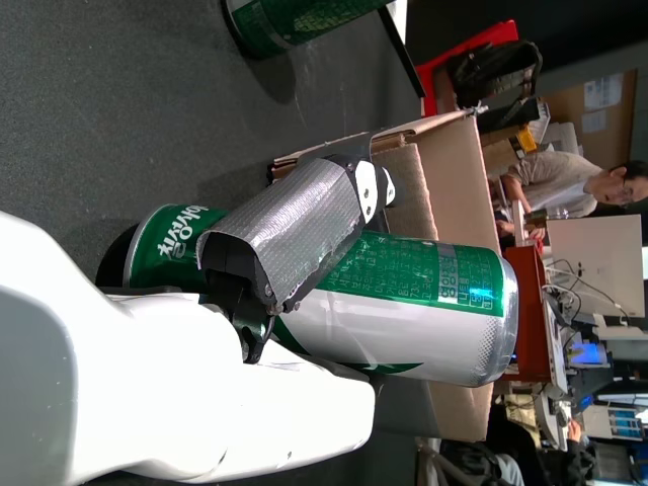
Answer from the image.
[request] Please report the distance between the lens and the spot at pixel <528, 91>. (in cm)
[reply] around 159.2 centimeters
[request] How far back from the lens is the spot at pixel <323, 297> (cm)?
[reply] around 13.8 centimeters
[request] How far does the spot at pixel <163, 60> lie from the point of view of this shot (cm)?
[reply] around 18.6 centimeters
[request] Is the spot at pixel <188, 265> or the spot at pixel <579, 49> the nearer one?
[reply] the spot at pixel <188, 265>
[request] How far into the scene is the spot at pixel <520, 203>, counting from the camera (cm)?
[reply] around 176.7 centimeters
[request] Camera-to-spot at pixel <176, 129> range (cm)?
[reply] around 18.7 centimeters
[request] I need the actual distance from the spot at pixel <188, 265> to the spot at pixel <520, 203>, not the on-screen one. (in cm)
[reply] around 187.5 centimeters
